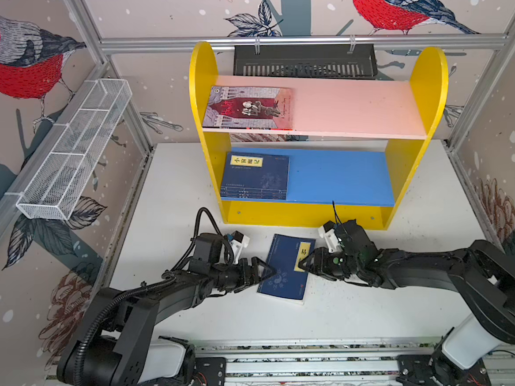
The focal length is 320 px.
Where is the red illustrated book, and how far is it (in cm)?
(229, 106), 73.3 cm
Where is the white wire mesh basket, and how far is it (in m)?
(58, 185), 0.722 m
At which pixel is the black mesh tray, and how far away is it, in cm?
(272, 61), 96.5 cm
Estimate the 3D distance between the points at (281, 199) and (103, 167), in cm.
57.5
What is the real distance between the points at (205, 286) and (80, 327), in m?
0.260
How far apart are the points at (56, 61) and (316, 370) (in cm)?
99.2
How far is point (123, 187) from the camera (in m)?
1.155
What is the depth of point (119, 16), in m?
0.905
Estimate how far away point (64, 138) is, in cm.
76.8
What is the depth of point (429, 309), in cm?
84.0
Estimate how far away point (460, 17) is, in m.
0.906
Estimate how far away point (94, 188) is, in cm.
95.3
